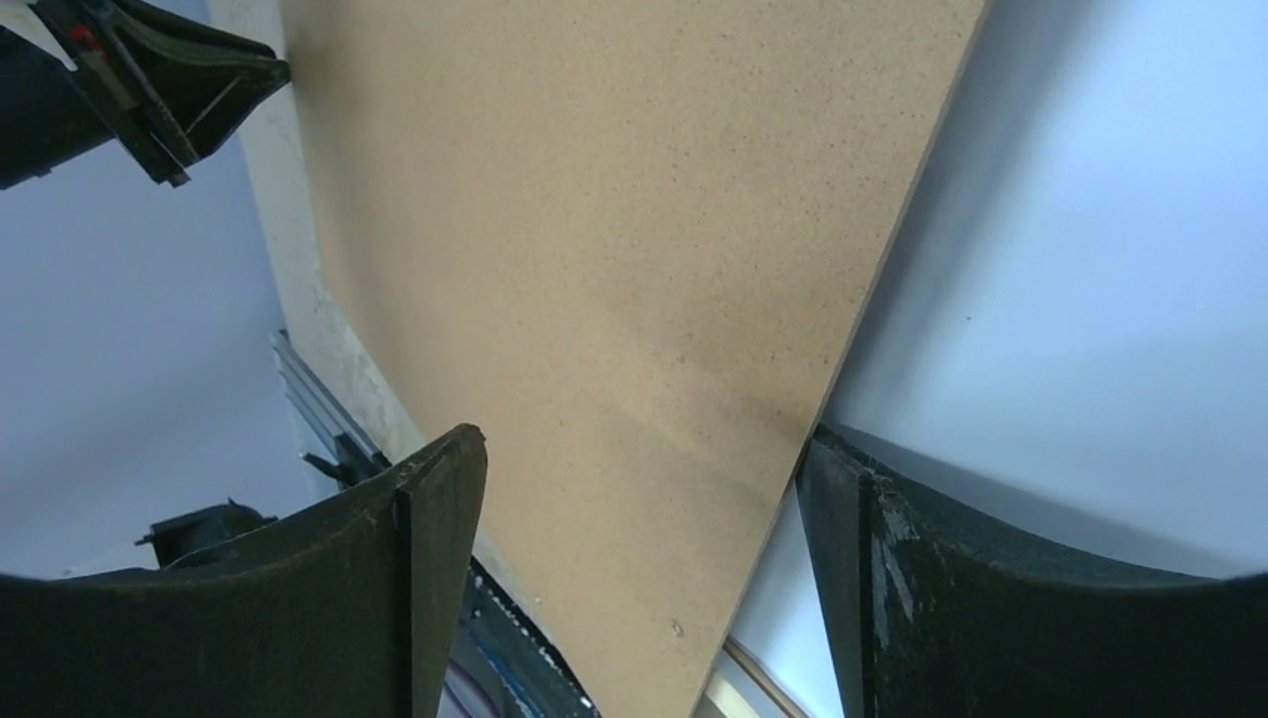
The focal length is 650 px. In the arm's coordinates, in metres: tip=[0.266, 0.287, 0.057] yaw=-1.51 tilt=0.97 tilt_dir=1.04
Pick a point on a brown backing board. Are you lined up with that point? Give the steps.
Brown backing board: pixel (613, 172)
Where the gripper would land if it went straight down: (716, 404)
Gap right in the picture: about -0.040 m
Gap up in the picture: about 0.054 m
Picture right, in the arm's axes = (cos(yaw), sin(yaw)) = (cos(-1.51), sin(-1.51)) = (0.061, -0.998)
Picture up, in the arm's axes = (-sin(yaw), cos(yaw)) = (0.998, 0.061)
Move = gap right * picture right + gap up * picture up = -0.040 * (0.061, -0.998) + 0.054 * (0.998, 0.061) = (0.051, 0.043) m
Target = tip + move = (0.266, 0.287) + (0.051, 0.043) = (0.317, 0.330) m
Distance to move = sqrt(0.051^2 + 0.043^2) = 0.067 m
Lined up (within 0.02 m)? 0.067 >= 0.02, so no
